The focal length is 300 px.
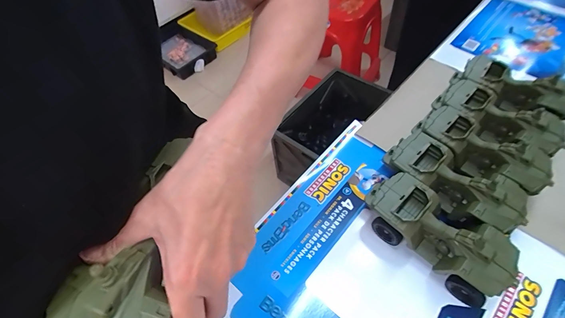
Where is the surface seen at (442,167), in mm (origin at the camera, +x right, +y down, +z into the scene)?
(228, 12, 429)

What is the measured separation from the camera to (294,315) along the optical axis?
39.3cm

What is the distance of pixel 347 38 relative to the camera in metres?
1.28

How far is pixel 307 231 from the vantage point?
18.03 inches

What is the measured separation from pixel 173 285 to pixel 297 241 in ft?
0.95

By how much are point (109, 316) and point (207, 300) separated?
56 millimetres

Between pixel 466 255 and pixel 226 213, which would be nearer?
pixel 226 213

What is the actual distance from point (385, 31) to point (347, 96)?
67.9cm

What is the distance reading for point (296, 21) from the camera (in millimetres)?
246

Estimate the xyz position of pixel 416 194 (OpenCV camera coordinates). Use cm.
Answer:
(18.7, 4.9, 41.8)

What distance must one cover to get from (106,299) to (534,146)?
54.8cm

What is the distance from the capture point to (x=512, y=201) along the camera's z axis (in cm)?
38.8

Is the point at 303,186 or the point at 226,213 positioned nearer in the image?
the point at 226,213

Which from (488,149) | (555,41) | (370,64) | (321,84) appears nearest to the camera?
(488,149)

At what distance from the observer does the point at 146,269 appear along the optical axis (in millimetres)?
195

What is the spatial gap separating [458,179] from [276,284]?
291 millimetres

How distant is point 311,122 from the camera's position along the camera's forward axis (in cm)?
122.7

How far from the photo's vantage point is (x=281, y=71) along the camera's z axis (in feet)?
0.77

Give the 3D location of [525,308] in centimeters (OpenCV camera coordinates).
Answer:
(30.2, 18.6, 37.3)

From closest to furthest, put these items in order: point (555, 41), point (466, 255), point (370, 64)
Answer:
point (466, 255) < point (555, 41) < point (370, 64)

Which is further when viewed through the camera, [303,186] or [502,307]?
[303,186]

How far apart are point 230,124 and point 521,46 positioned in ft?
2.51

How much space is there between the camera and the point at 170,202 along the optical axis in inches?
7.35
